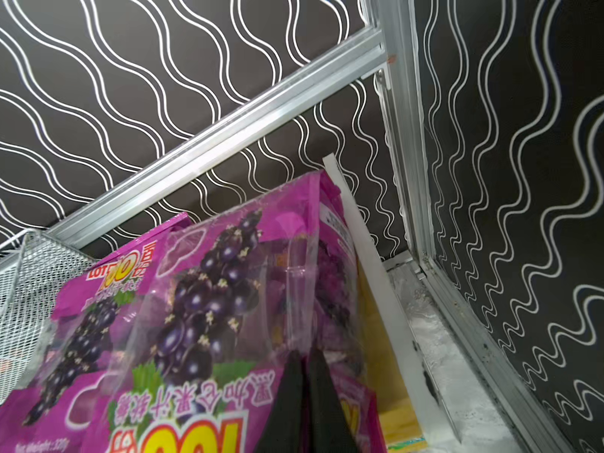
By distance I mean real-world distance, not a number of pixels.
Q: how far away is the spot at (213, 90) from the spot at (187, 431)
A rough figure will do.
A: The spot at (187, 431) and the spot at (213, 90) sit about 29 centimeters from each other.
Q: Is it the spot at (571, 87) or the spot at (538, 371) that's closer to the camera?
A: Between the spot at (571, 87) and the spot at (538, 371), the one that comes first in depth is the spot at (571, 87).
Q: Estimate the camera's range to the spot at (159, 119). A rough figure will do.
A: Measured from the camera, the spot at (159, 119) is 29 centimeters away.
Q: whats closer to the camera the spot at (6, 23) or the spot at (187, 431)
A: Between the spot at (6, 23) and the spot at (187, 431), the one closer to the camera is the spot at (187, 431).
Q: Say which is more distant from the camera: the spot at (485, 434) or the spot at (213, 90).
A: Out of the spot at (485, 434) and the spot at (213, 90), the one further from the camera is the spot at (485, 434).
